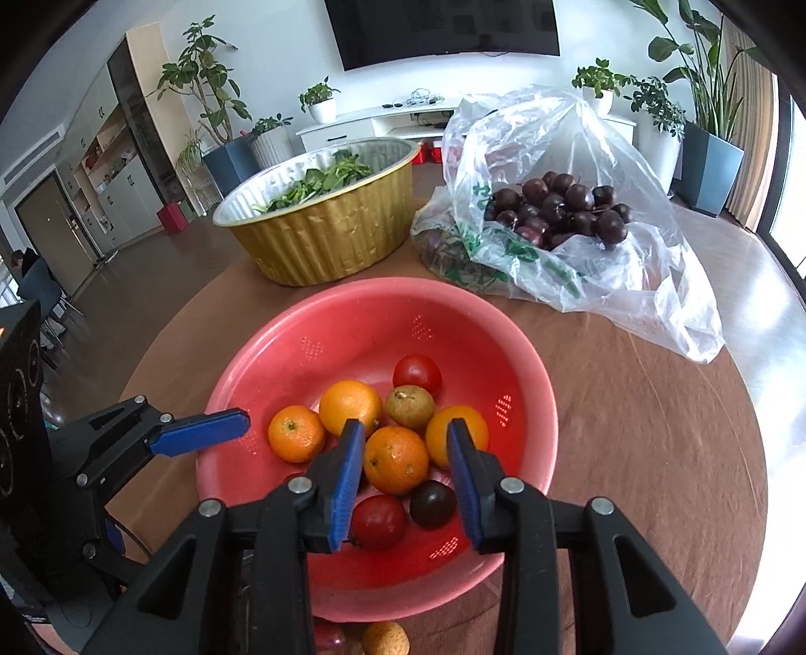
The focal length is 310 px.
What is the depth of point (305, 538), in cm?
6.4
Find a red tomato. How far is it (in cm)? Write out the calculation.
Position in the image: (415, 369)
Edges: (395, 368), (441, 377)
Size in pixels = sqrt((441 - 395)^2 + (377 - 368)^2) = 47 px
Physical size ≈ 2.9 cm
Depth = focal length * physical size / size in pixels = 310 * 2.9 / 47 = 19.1 cm
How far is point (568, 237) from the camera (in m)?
0.224
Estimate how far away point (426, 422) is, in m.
0.169
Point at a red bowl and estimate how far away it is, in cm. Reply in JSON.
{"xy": [353, 330], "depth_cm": 21.5}
